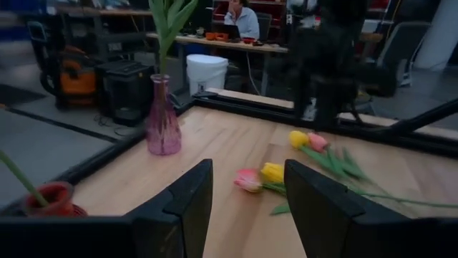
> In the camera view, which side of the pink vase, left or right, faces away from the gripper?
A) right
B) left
B
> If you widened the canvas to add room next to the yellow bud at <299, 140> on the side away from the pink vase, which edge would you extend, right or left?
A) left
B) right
B
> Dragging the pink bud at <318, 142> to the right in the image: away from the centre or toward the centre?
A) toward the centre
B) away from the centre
B
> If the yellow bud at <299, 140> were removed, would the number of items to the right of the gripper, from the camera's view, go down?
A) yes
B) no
A
